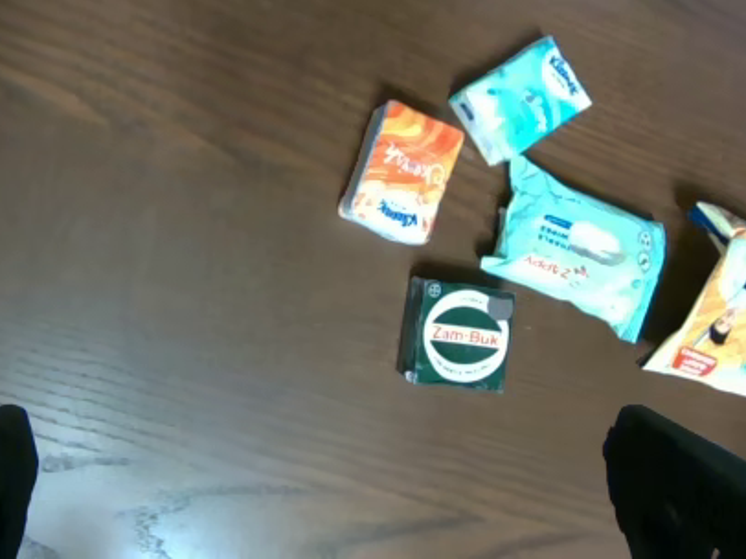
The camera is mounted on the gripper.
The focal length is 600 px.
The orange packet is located 26 cm from the end effector's fingertips.
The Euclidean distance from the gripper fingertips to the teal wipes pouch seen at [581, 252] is 32 cm.
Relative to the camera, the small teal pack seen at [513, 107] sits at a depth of 37 cm.
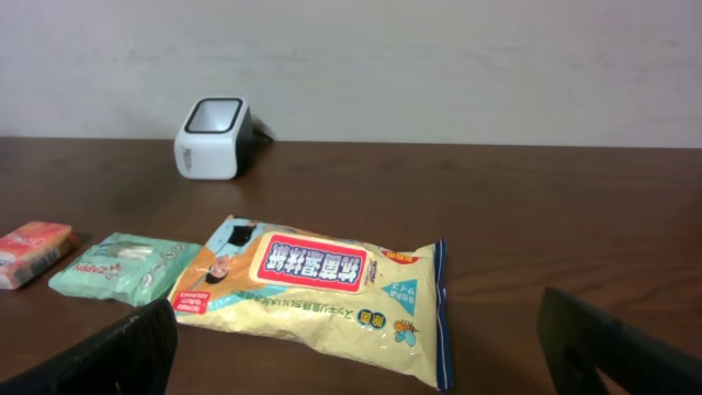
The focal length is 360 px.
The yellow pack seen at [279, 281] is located 19 cm from the end effector's fingertips.
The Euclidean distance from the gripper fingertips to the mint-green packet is 28 cm.
